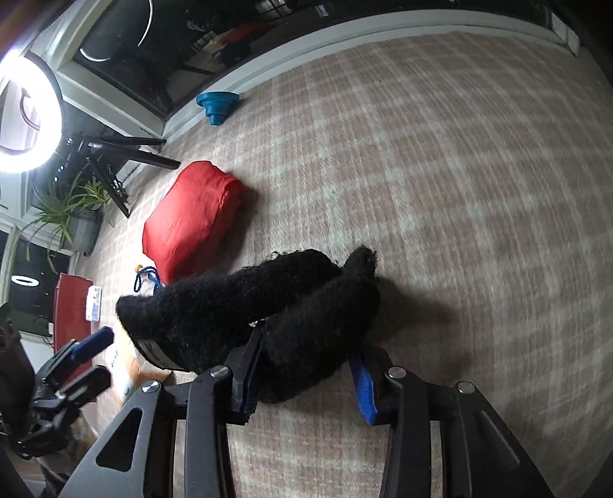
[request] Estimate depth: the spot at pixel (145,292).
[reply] 26.1 centimeters
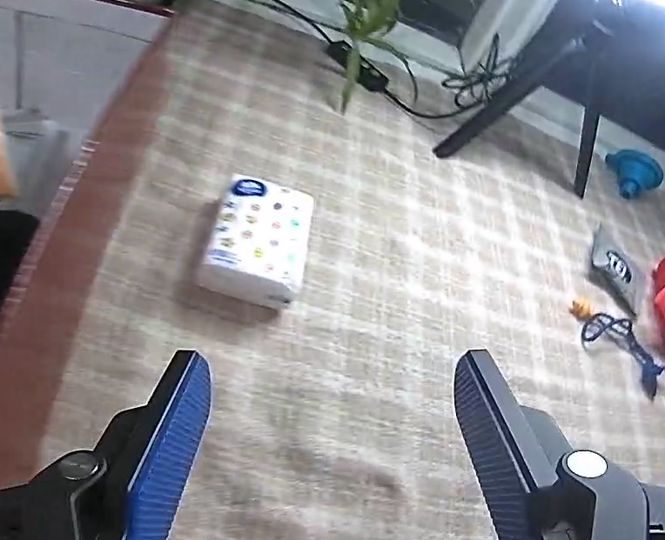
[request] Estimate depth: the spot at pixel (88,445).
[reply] 22.2 centimeters
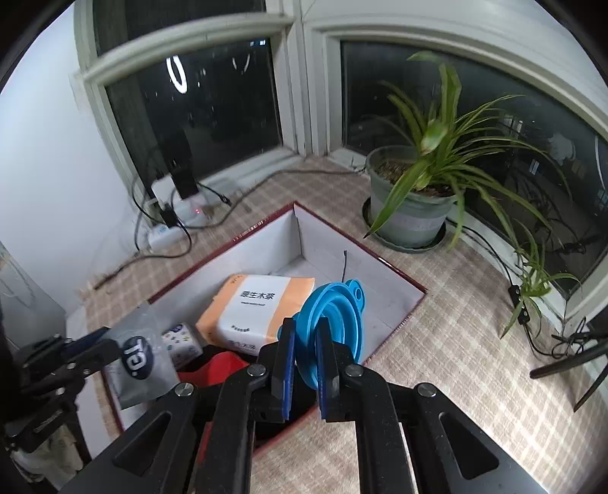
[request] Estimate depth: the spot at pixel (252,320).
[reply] 21.4 centimeters
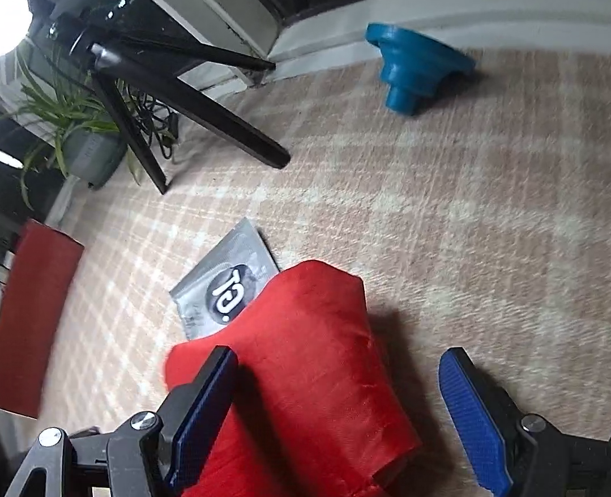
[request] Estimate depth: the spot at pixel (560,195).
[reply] 11.7 centimeters
